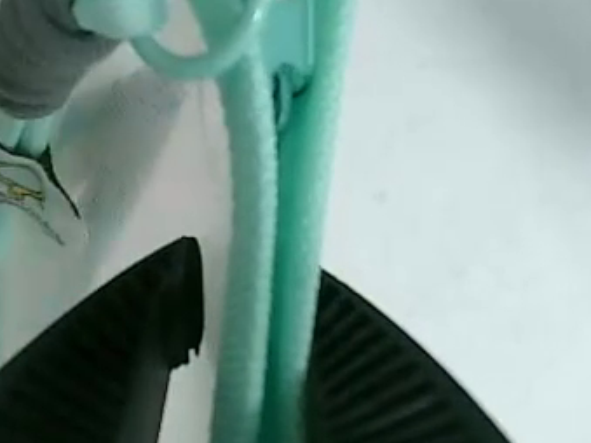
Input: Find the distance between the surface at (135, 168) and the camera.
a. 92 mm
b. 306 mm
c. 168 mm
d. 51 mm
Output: b
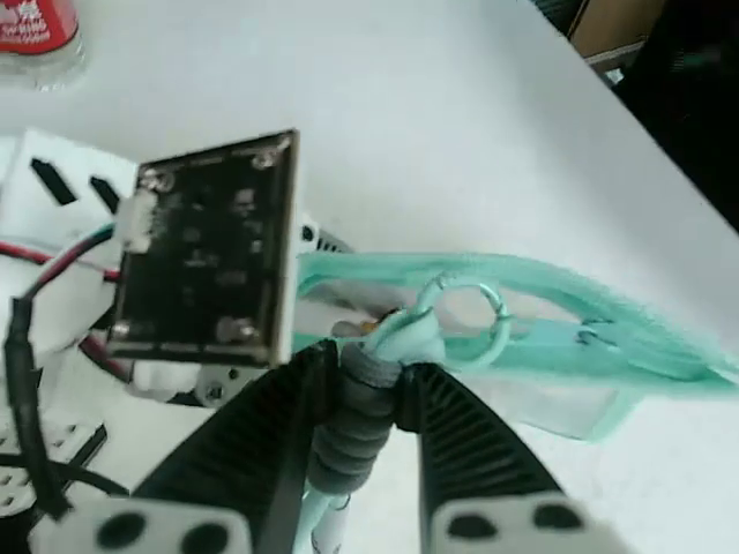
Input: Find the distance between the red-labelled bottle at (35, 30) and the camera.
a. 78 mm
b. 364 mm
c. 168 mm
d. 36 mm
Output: b
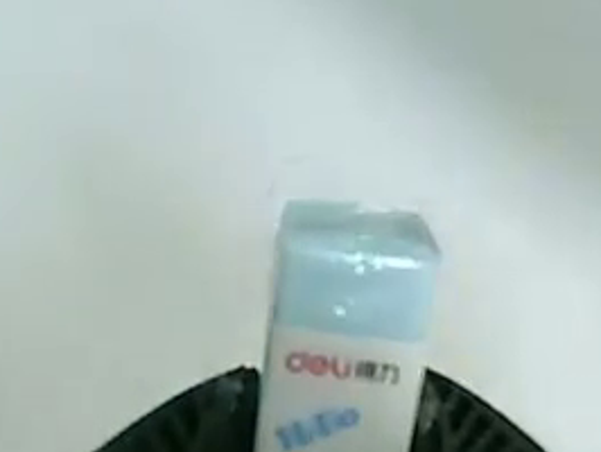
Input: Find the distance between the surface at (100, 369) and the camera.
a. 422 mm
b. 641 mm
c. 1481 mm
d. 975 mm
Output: a
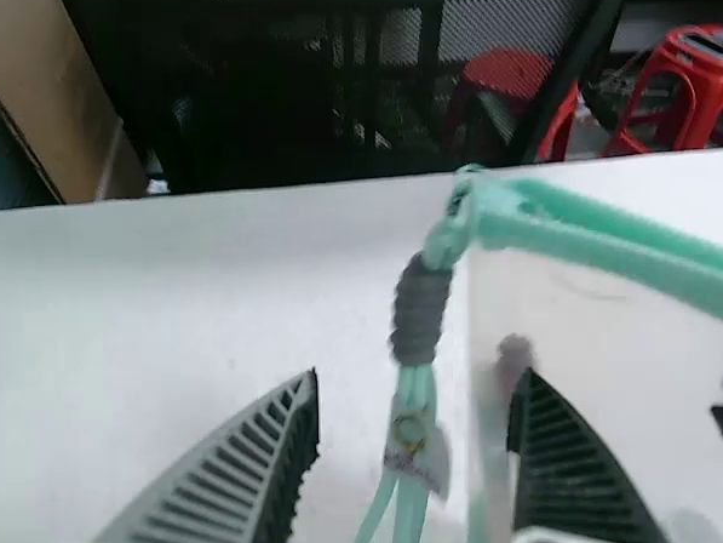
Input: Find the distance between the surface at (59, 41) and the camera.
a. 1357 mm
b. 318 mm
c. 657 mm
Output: a
